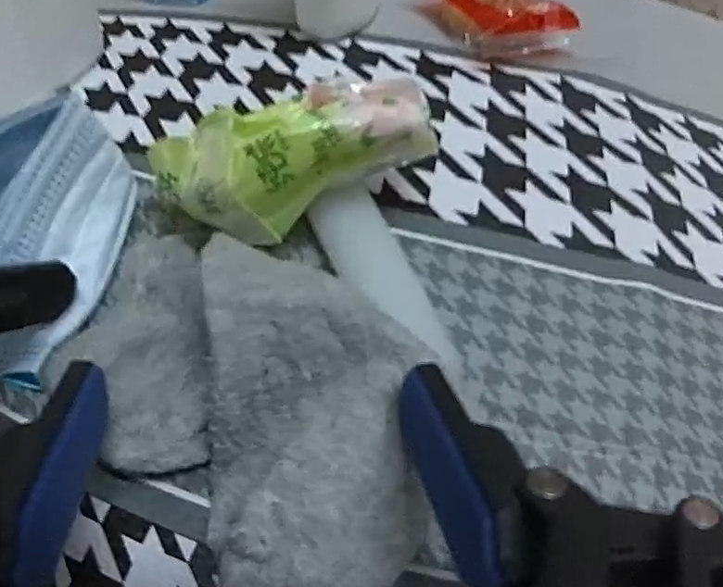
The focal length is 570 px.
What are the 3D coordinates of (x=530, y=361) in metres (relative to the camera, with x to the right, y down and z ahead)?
(0.050, 0.021, 0.163)

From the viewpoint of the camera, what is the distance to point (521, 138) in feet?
0.74

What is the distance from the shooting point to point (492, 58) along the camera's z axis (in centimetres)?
26.5

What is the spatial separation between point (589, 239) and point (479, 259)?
0.05m

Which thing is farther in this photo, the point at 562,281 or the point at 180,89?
the point at 180,89

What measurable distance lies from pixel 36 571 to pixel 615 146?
0.25m

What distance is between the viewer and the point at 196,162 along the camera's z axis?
158mm

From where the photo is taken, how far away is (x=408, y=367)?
13.0 cm

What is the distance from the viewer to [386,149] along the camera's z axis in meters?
0.17

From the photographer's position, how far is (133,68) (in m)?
0.25

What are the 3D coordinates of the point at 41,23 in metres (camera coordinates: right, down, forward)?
(-0.139, -0.119, 0.201)

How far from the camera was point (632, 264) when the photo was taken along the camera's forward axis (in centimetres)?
18.7

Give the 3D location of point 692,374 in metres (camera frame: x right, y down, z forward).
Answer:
(0.109, 0.029, 0.161)

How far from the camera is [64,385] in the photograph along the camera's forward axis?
9.8 centimetres

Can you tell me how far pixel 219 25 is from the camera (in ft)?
0.90

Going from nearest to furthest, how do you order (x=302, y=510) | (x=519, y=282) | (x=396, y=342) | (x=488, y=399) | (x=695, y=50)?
(x=302, y=510)
(x=396, y=342)
(x=488, y=399)
(x=519, y=282)
(x=695, y=50)

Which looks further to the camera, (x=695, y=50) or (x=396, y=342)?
(x=695, y=50)

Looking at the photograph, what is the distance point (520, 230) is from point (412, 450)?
10.6cm

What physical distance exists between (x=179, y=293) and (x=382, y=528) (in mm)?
90

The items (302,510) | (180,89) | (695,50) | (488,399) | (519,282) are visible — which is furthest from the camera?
(695,50)

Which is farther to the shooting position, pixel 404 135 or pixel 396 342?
pixel 404 135

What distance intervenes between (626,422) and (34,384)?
0.557 feet

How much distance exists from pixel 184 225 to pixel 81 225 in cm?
3.7
